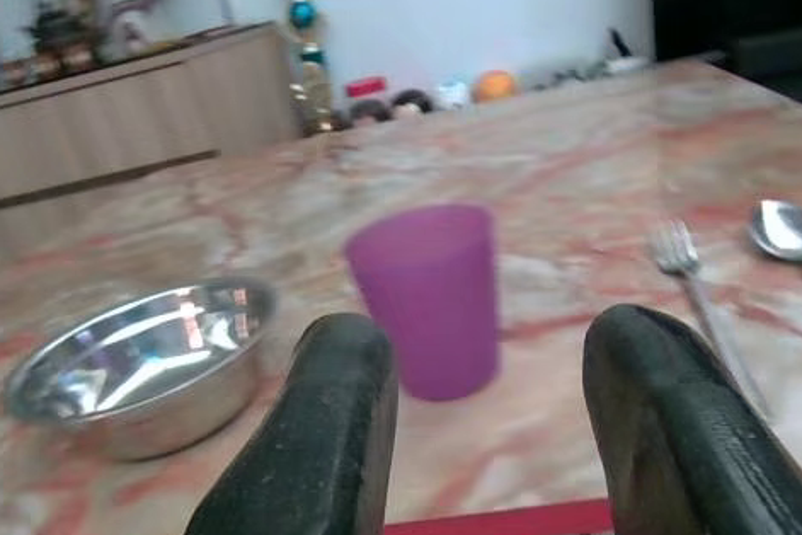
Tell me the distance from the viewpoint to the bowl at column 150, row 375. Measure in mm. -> 398
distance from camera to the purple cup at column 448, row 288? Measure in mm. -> 309
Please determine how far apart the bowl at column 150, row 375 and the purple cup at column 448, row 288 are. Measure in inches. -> 7.9
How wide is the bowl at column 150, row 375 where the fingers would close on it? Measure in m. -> 0.115
